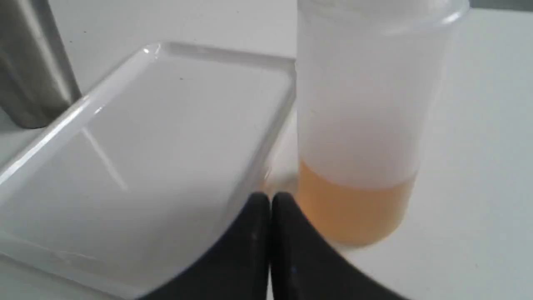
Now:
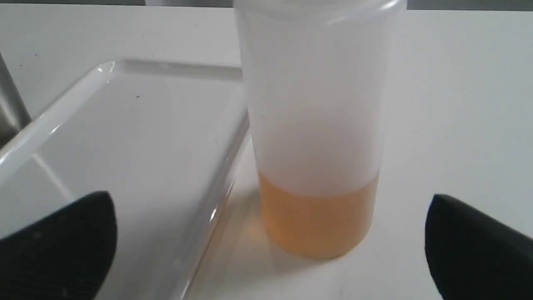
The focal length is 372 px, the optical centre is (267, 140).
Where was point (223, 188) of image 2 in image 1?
[261, 172]
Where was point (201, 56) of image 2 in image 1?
[240, 42]
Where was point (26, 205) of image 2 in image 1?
[78, 176]
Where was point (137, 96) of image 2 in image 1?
[178, 79]
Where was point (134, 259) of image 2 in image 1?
[177, 233]
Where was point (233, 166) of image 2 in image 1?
[270, 153]
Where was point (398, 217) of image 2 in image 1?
[429, 213]
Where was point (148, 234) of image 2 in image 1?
[190, 211]
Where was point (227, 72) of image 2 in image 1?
[264, 60]
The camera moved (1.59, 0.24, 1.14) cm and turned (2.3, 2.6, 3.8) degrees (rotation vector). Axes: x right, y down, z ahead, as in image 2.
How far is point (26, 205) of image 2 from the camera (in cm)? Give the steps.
Same point in image 1: (78, 176)
Lens distortion: small
Corrected for the turn = (78, 176) rotated by (-2.3, -2.6, -3.8) degrees = (59, 206)
Parallax in x = 59 - 26 = 33 px
Pixels from centre = 59 - 267 = -208 px
Depth = (focal length · move right - pixels from centre · move ahead) / parallax = (372 · 1.59 - (-208) · 1.14) / 33 = (591.48 - (-237.12)) / 33 = 828.6 / 33 = 25.1 cm
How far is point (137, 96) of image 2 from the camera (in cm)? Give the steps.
Same point in image 1: (178, 79)
Lens distortion: small
Corrected for the turn = (178, 79) rotated by (-2.3, -2.6, -3.8) degrees = (157, 100)
Parallax in x = 157 - 137 = 20 px
Pixels from centre = 157 - 267 = -110 px
Depth = (focal length · move right - pixels from centre · move ahead) / parallax = (372 · 1.59 - (-110) · 1.14) / 20 = (591.48 - (-125.4)) / 20 = 716.88 / 20 = 35.8 cm
